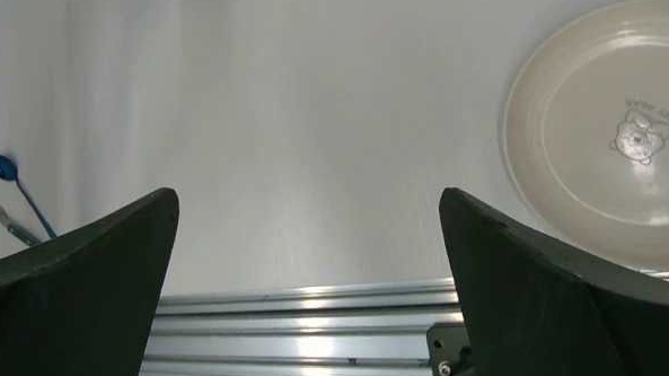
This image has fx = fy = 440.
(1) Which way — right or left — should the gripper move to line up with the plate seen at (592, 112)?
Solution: right
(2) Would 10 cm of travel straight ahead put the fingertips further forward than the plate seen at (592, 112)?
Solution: nope
